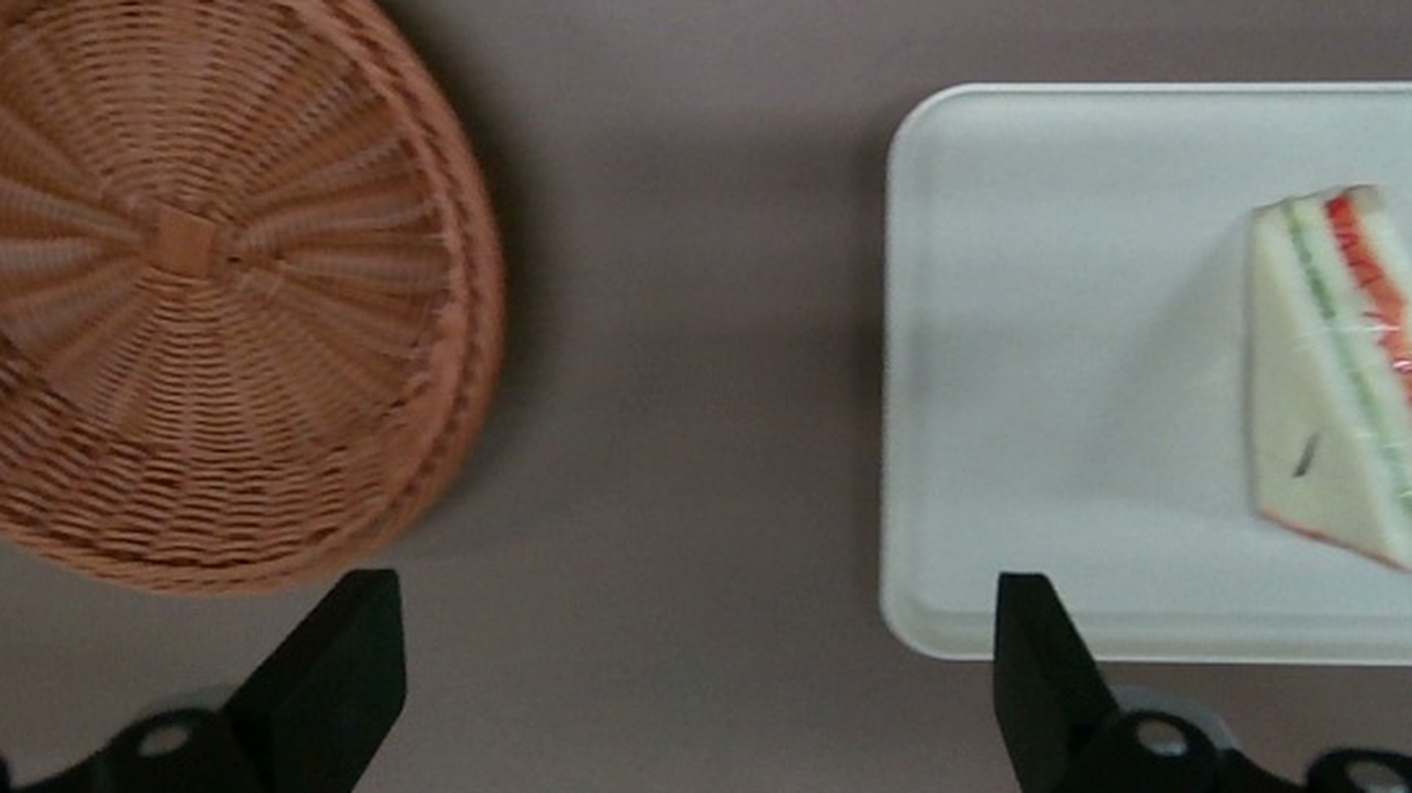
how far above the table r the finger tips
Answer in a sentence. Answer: I'd estimate 0.274 meters.
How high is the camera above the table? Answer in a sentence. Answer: It's 0.416 meters up.
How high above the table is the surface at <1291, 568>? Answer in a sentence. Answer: Its height is 0.000 meters.
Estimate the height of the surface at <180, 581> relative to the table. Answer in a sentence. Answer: Its height is 0.053 meters.
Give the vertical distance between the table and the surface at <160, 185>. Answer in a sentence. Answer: Its height is 0.016 meters.
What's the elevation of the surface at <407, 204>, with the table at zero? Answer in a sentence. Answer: Its height is 0.016 meters.
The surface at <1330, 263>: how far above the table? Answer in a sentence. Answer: Its height is 0.028 meters.
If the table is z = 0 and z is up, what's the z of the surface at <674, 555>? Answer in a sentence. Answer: Its height is 0.000 meters.
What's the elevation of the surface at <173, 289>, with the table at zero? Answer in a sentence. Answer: It's 0.015 meters up.
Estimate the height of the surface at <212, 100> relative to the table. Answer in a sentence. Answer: Its height is 0.017 meters.
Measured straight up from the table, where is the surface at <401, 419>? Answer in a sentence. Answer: It's 0.025 meters up.
